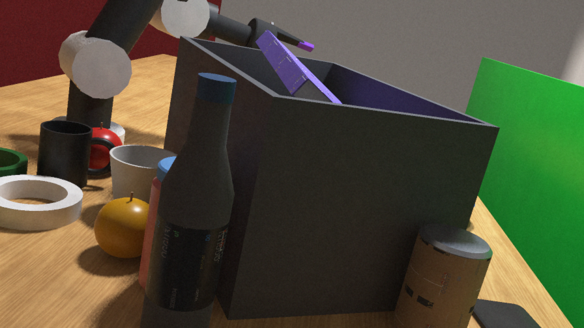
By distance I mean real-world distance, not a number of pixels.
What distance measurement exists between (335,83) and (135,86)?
76.8 cm

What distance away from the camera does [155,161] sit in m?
0.73

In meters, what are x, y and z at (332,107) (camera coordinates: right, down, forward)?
(0.036, -0.051, 0.481)

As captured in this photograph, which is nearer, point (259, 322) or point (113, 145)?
point (259, 322)

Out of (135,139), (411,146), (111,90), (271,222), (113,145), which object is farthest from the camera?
(135,139)

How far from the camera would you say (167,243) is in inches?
16.93

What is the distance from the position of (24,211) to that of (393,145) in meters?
0.40

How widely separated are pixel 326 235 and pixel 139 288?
0.633 ft

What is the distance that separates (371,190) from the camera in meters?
0.53

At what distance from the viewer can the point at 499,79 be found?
179.3 centimetres

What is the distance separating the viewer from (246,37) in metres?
1.03

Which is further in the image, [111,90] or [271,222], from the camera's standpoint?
[111,90]

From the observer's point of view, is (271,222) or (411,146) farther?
(411,146)

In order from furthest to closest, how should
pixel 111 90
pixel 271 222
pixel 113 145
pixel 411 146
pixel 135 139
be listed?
1. pixel 135 139
2. pixel 111 90
3. pixel 113 145
4. pixel 411 146
5. pixel 271 222

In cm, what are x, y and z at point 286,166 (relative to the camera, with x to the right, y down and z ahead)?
(-0.5, 0.3, 48.3)

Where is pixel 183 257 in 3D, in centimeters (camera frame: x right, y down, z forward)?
(-8.6, 7.4, 43.0)

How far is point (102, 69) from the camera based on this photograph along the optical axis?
2.754 ft

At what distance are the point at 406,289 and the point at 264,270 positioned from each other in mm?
151

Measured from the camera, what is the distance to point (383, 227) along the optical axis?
1.811 ft

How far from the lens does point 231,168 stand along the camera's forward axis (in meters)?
0.54

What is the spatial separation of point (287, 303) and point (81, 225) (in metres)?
0.27

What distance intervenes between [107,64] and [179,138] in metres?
0.20

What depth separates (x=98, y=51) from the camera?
827mm
